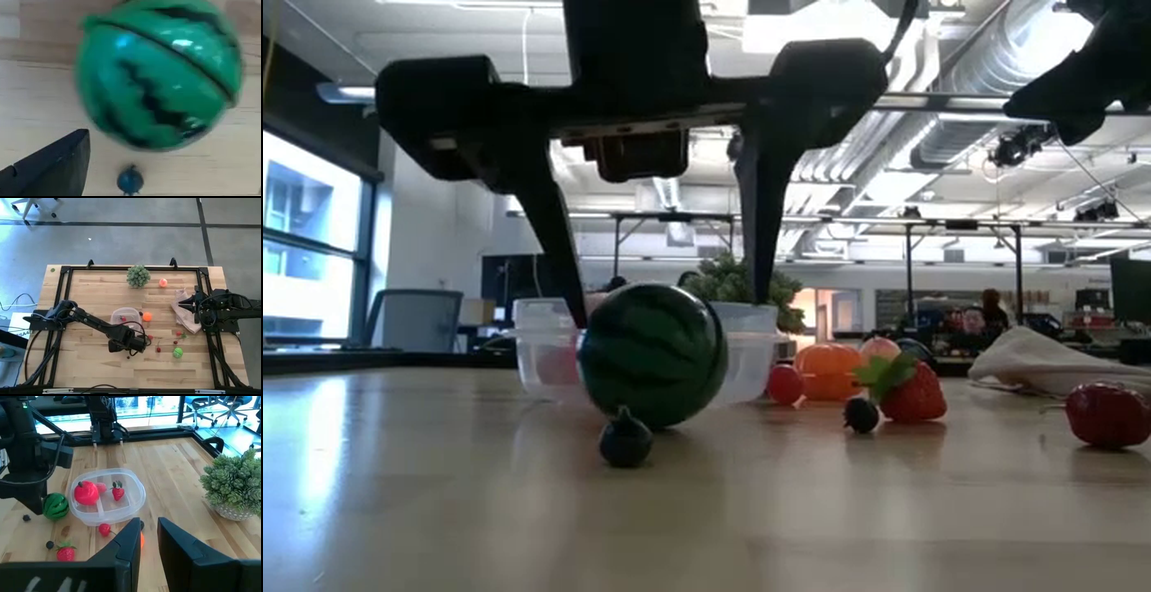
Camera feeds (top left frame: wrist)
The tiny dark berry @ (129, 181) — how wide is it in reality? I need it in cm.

1.5

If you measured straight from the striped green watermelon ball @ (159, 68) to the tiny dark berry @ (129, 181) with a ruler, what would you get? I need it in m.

0.094

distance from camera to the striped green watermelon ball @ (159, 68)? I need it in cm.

9.2

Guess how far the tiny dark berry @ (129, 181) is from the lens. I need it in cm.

16.5

